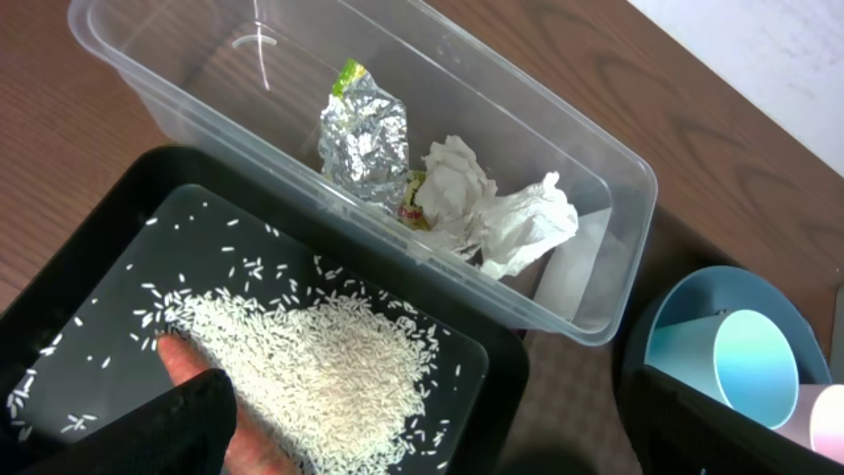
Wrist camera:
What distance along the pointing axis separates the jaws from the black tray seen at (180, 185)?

Around 18.7 centimetres.

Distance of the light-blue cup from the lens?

Around 31.0 centimetres.

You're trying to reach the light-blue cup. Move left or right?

Right.

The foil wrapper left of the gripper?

Yes.

